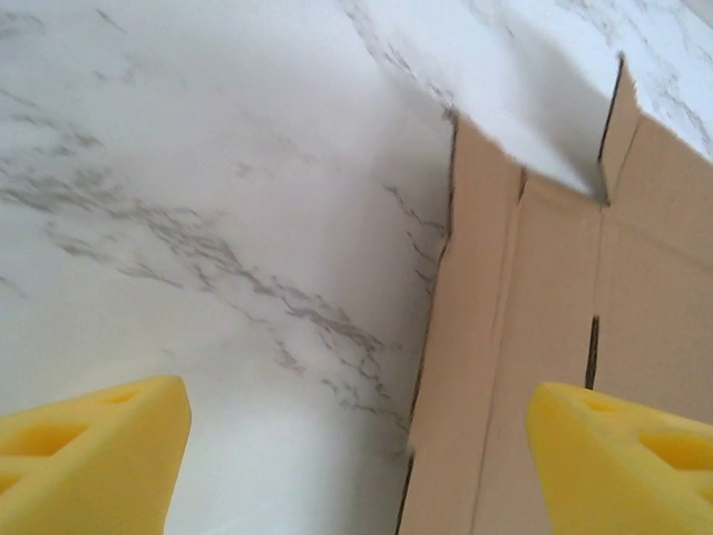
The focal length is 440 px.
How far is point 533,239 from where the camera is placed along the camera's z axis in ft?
0.592

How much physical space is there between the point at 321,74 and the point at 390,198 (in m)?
0.047

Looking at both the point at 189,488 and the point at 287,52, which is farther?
the point at 287,52

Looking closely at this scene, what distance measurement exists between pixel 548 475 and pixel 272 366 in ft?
0.242

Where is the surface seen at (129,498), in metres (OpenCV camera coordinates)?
(-0.038, 0.039, 0.073)

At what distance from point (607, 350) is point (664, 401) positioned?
0.172ft

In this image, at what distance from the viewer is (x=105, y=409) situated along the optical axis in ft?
0.246

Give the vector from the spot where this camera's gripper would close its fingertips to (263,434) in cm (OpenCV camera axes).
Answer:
(-2.6, 1.7, 2.5)

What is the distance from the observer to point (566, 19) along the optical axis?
21.4 cm

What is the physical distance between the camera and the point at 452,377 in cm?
15.0

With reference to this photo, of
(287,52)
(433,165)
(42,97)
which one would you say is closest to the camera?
(42,97)

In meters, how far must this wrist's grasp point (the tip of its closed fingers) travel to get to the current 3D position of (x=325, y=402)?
0.038

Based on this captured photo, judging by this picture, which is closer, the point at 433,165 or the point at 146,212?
the point at 146,212

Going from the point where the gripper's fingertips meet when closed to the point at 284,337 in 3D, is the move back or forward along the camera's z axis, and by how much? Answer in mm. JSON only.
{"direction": "forward", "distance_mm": 31}

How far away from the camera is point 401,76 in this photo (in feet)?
0.522

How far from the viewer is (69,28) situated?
0.109 meters

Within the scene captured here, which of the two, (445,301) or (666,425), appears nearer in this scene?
(666,425)

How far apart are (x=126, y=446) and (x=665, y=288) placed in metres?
0.274

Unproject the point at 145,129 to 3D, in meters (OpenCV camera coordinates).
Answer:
(-0.056, -0.036, 0.115)

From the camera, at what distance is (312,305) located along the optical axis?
0.433ft

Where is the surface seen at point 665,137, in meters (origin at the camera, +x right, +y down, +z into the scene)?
(0.174, -0.072, 0.242)

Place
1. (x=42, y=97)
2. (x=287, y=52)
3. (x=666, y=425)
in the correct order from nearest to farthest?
1. (x=666, y=425)
2. (x=42, y=97)
3. (x=287, y=52)

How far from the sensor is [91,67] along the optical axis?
110 mm

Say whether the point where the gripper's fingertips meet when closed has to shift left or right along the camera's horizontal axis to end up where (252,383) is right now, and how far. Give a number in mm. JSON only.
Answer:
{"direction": "left", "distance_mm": 29}

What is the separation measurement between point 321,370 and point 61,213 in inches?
3.13

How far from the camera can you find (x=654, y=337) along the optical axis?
22.9cm

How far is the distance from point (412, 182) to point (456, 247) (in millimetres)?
28
